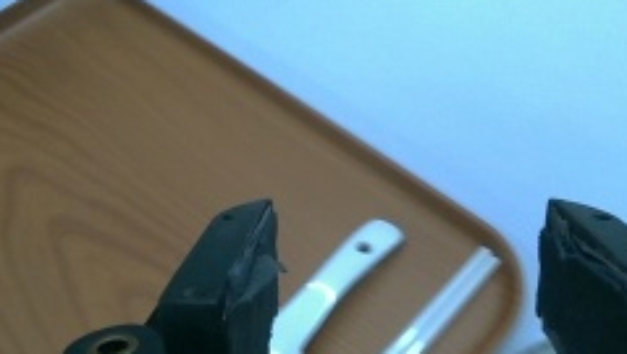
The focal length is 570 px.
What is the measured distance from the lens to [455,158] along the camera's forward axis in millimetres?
270

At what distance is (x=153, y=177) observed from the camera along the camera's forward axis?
297 mm

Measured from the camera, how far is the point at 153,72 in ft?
1.144

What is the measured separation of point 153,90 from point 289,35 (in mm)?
86

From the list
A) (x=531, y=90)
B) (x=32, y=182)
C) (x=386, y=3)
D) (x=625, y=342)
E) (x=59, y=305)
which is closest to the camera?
(x=625, y=342)

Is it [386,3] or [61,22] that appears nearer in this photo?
[386,3]

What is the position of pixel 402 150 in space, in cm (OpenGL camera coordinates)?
(4.4, 1.3, -27.9)

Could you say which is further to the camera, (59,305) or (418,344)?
(59,305)

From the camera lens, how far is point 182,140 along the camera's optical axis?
30.9 cm

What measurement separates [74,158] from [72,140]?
0.015 meters

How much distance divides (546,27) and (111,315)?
0.267 metres

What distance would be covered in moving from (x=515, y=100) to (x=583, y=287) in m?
0.220

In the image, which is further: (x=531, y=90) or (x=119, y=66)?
(x=119, y=66)

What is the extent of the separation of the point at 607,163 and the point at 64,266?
0.256 metres

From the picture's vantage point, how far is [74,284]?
0.872ft

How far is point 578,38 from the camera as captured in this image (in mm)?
303

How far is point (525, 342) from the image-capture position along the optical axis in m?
0.209

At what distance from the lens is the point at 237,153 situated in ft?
0.971

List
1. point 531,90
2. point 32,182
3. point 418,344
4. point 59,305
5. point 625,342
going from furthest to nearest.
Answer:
point 32,182 > point 531,90 > point 59,305 > point 418,344 > point 625,342

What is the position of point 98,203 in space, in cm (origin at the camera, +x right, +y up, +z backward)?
(-10.6, -1.3, -29.3)

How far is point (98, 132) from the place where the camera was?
325mm

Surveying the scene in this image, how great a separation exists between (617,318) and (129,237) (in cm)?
24.1

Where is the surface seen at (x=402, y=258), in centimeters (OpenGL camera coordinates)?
(3.8, -3.5, -24.0)
